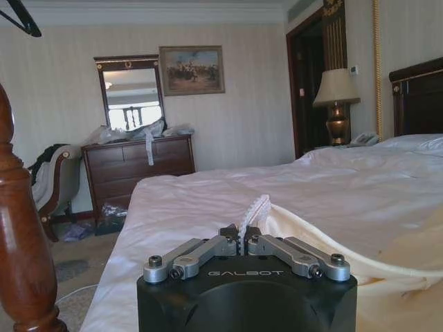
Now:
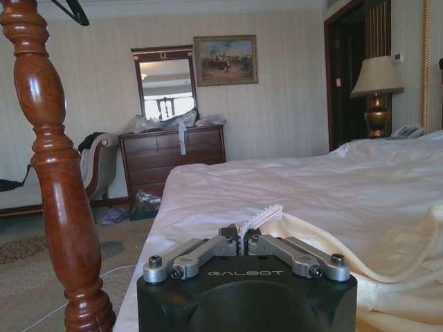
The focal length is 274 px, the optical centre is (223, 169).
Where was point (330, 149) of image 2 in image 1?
[296, 157]
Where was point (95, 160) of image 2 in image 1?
[55, 174]
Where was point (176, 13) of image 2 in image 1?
[141, 22]
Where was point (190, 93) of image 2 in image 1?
[157, 102]
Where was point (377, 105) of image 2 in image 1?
[337, 114]
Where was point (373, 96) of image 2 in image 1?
[333, 106]
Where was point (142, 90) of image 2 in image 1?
[106, 99]
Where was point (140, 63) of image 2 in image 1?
[104, 73]
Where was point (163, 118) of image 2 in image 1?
[130, 128]
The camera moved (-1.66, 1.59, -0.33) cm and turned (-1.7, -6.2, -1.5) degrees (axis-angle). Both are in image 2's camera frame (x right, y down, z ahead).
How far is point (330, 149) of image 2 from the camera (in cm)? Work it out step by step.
Same point in image 1: (296, 157)
Lens distortion: small
Corrected for the turn = (296, 157) rotated by (1.7, 6.2, 1.5) degrees = (329, 151)
Shift in y = 151 - 149 = 2 px, too small to triangulate
Estimated depth ≈ 385.9 cm
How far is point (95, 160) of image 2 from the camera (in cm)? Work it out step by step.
Same point in image 1: (55, 174)
Lens distortion: small
Corrected for the turn = (55, 174) rotated by (1.7, 6.2, 1.5) degrees = (93, 162)
Shift in x = 93 - 95 = -2 px, too small to triangulate
Estimated depth ≈ 273.9 cm
